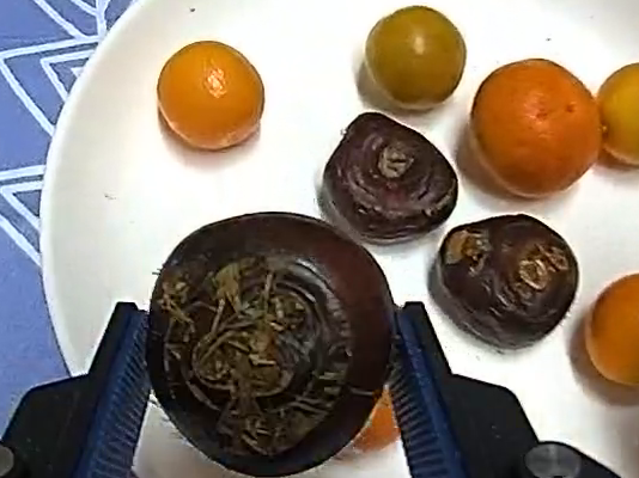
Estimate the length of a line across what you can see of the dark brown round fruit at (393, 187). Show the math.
True size ≈ 4.2 cm
Edge pixels: (335, 150), (445, 220)
Size in pixels = sqrt((445 - 335)^2 + (220 - 150)^2) = 130 px
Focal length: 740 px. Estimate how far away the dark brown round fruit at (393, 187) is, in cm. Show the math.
Depth = focal length * true size / size in pixels = 740 * 4.2 / 130 = 23.9 cm
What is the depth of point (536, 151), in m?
0.222
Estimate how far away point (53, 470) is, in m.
0.077
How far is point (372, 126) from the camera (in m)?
0.239
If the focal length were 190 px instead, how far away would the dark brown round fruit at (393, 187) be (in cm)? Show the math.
Depth = focal length * true size / size in pixels = 190 * 4.2 / 130 = 6.1 cm
